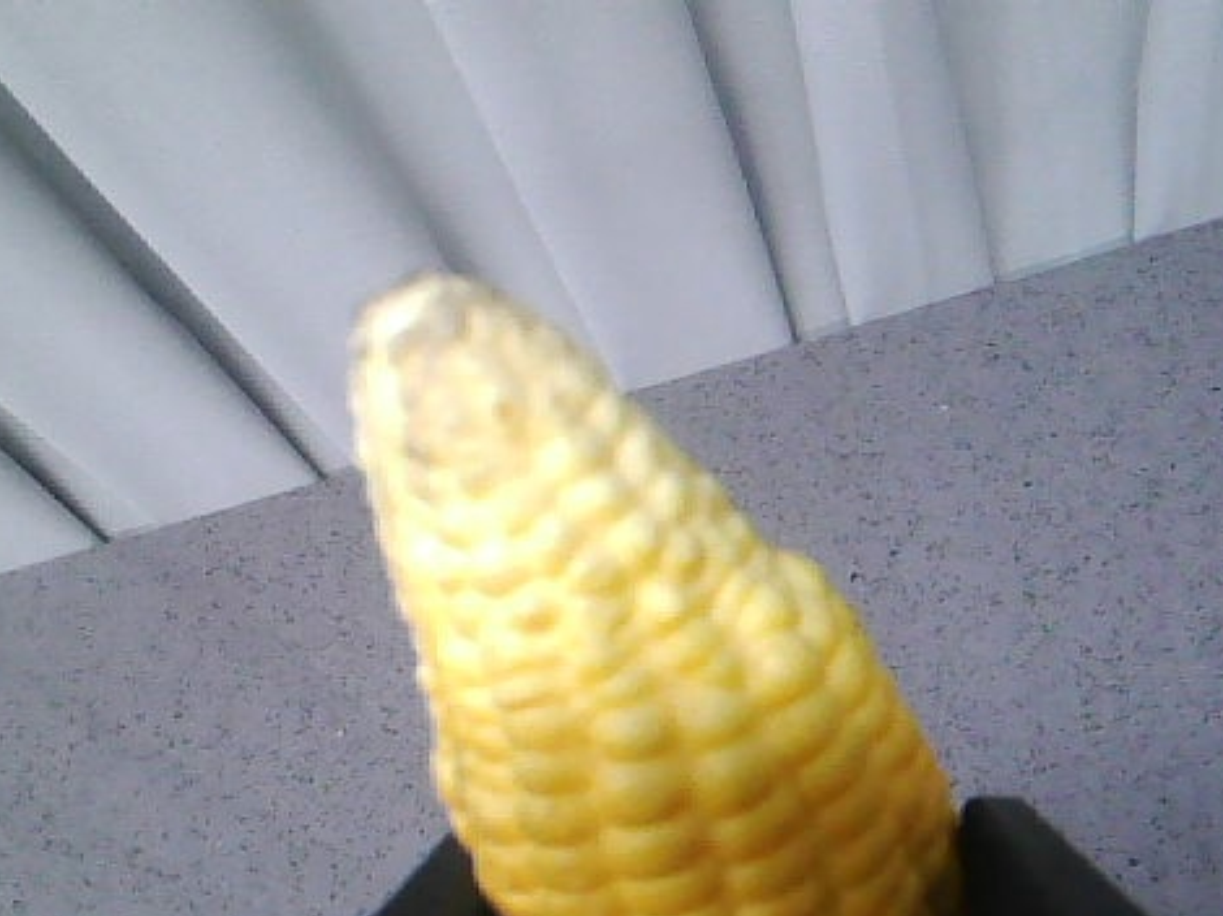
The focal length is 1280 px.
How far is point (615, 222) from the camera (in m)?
0.531
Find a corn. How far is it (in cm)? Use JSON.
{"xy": [690, 779], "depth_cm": 9.3}
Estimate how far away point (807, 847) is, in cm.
9.7
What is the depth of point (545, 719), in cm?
9.2
